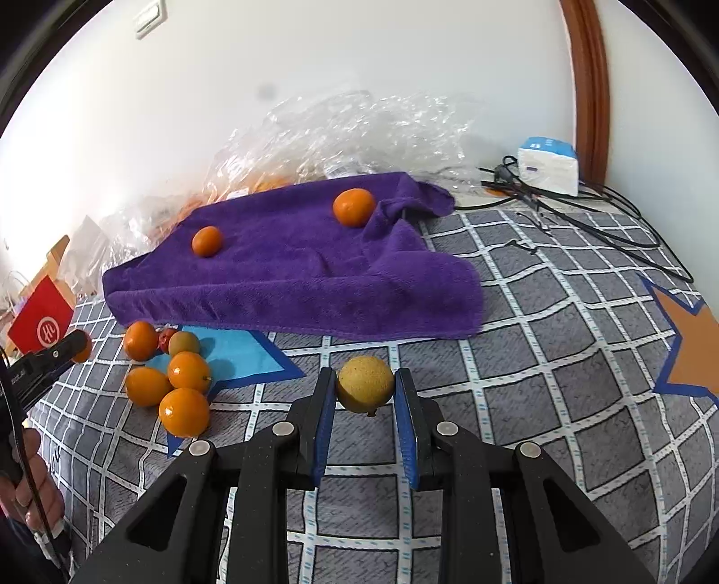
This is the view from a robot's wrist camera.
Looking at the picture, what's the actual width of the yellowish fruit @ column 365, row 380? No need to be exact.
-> 1 in
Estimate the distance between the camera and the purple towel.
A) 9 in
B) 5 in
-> A
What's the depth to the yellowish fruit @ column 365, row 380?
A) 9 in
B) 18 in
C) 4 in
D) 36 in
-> C
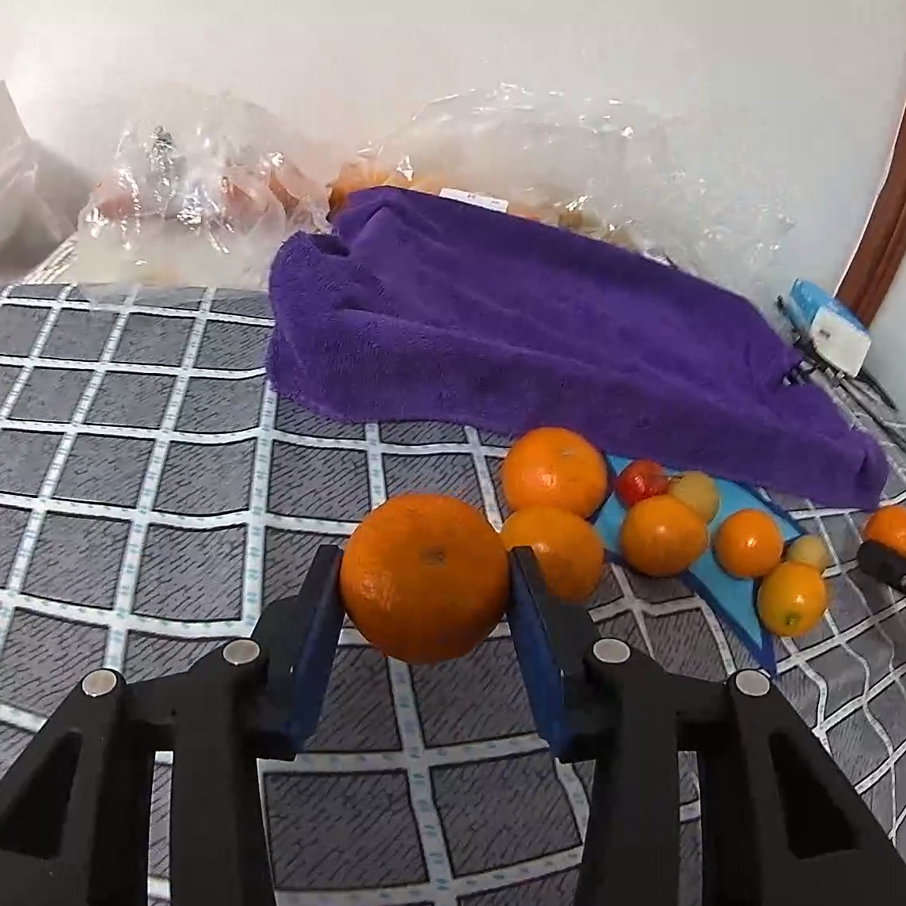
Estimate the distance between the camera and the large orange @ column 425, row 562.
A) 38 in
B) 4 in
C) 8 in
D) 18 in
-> B
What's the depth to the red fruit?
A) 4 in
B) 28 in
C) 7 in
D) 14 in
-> C
